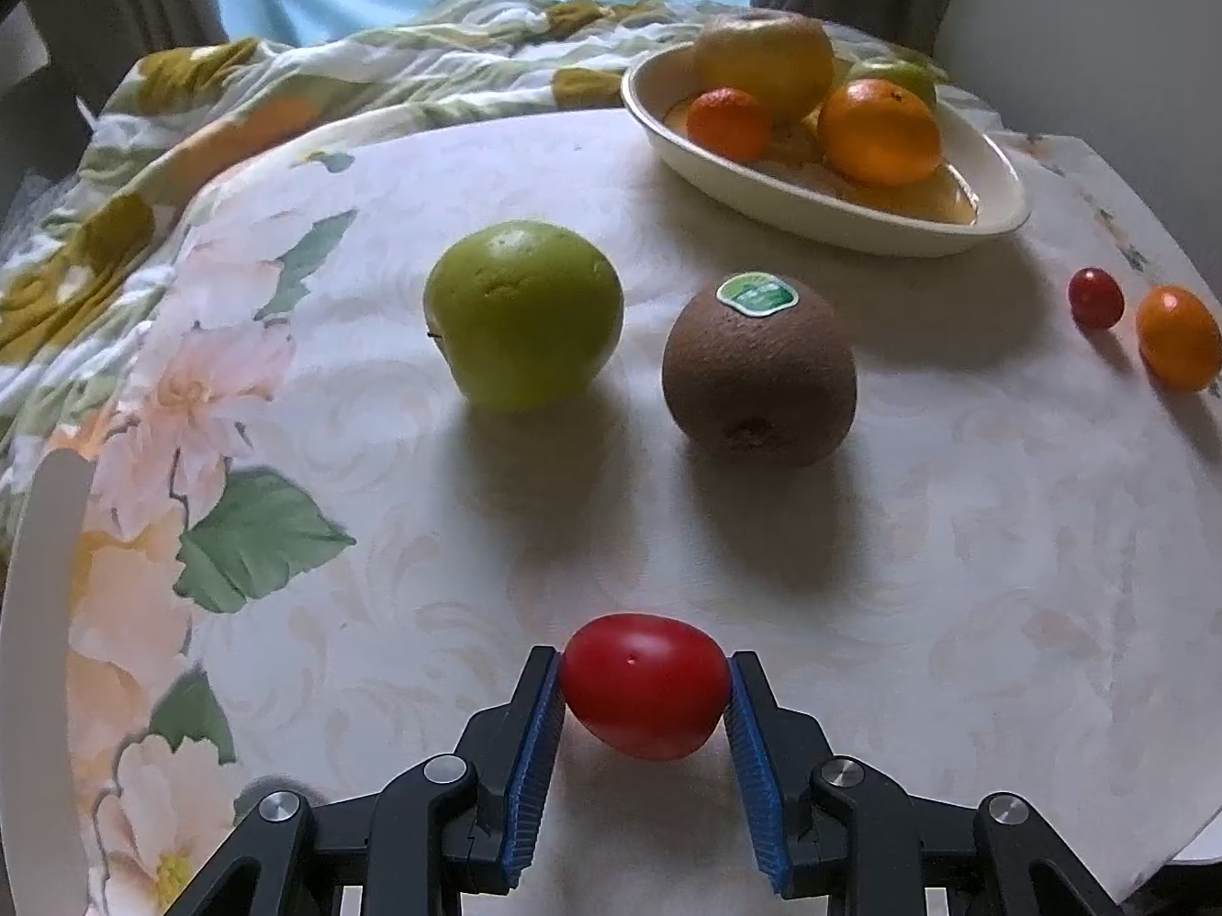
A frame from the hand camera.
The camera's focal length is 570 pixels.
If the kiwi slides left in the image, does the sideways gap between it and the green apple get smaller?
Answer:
yes
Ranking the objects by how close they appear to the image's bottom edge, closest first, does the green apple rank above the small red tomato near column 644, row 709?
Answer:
no
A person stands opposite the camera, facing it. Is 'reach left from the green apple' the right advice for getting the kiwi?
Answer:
yes
